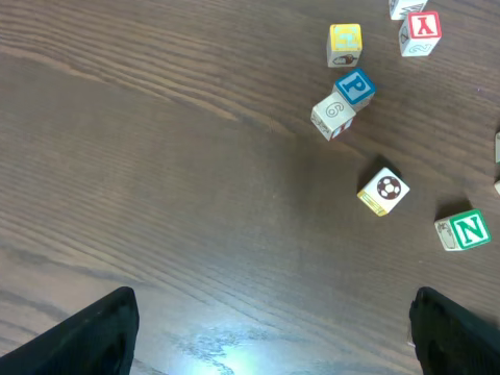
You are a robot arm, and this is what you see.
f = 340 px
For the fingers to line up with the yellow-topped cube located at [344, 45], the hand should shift 0.07 m right.
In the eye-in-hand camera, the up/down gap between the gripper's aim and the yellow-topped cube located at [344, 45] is 0.05 m up.
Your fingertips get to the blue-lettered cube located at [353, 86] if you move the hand 0.08 m right, 0.02 m up and 0.26 m forward.
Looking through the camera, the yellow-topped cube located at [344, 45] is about 0.33 m away.
